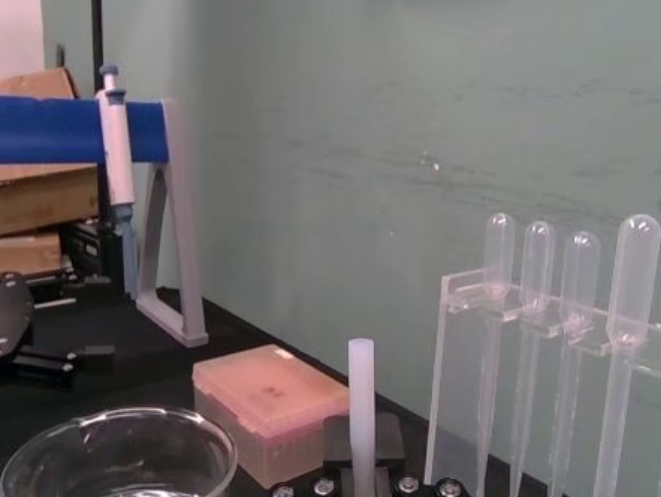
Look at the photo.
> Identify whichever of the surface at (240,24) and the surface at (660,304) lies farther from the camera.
surface at (240,24)
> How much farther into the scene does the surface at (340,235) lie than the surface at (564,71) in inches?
14.1
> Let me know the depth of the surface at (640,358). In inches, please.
9.0
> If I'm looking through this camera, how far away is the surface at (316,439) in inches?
17.6
